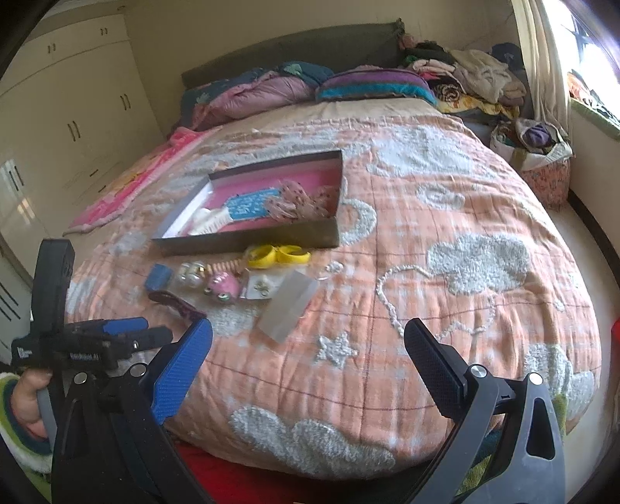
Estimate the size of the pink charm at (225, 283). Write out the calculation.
True size: about 3.2 cm
Edge pixels: (218, 299), (230, 273)
Size in pixels = sqrt((230 - 218)^2 + (299 - 273)^2) = 29 px
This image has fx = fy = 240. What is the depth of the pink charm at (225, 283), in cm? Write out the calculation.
Depth = focal length * true size / size in pixels = 240 * 3.2 / 29 = 26.5 cm
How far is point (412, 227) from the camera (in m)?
0.277
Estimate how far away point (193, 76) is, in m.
1.726
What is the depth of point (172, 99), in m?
2.006
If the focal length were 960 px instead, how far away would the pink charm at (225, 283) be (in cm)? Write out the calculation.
Depth = focal length * true size / size in pixels = 960 * 3.2 / 29 = 105.9 cm
